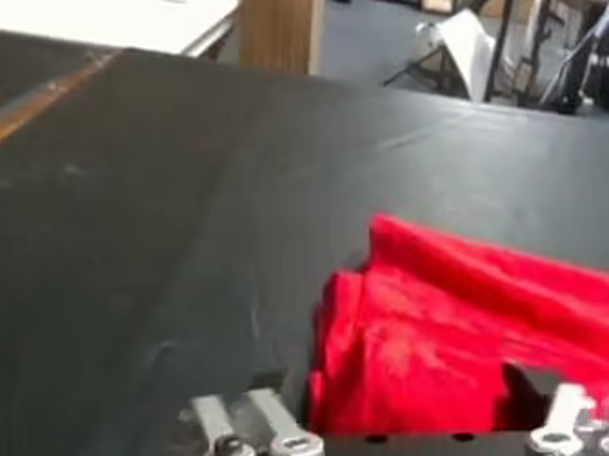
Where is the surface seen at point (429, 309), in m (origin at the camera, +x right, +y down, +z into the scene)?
(0.055, 0.036, 0.256)

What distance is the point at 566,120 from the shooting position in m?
0.540

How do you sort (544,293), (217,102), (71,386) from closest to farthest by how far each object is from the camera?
(71,386)
(544,293)
(217,102)

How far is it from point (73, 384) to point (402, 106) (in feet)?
1.254

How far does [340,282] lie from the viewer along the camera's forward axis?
0.263m

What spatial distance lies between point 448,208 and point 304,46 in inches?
27.30

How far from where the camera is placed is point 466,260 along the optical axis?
271 mm

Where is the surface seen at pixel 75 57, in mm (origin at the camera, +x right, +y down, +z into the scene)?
(-194, -147, 544)

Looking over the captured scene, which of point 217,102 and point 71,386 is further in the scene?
point 217,102

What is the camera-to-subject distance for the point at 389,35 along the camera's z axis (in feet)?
14.953

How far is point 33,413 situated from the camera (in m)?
0.208

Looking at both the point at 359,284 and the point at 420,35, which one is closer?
the point at 359,284

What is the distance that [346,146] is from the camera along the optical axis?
0.433m

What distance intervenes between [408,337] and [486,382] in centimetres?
3.7

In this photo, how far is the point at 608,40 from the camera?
3.565 m

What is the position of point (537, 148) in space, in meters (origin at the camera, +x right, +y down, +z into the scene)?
(0.192, -0.066, 0.471)

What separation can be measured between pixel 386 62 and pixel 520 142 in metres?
3.544

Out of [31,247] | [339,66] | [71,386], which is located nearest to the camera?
[71,386]

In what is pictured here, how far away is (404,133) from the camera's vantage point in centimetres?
46.7

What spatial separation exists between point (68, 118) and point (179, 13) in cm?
41.8

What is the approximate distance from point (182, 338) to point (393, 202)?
16.8 cm

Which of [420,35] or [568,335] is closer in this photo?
[568,335]

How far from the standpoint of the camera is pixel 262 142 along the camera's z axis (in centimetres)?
42.5
